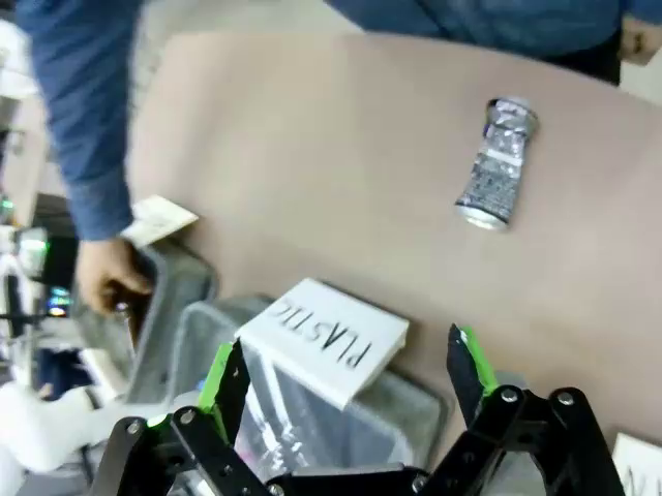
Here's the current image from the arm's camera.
Distance between the dark can at pixel [501, 163] and the point at [593, 52] please
approximately 20.3 centimeters

Distance between the point at [538, 389] and the point at [503, 235] please
approximately 14.6 centimeters

Distance between the point at [602, 354] and the point at [319, 300] please
approximately 27.4 centimeters

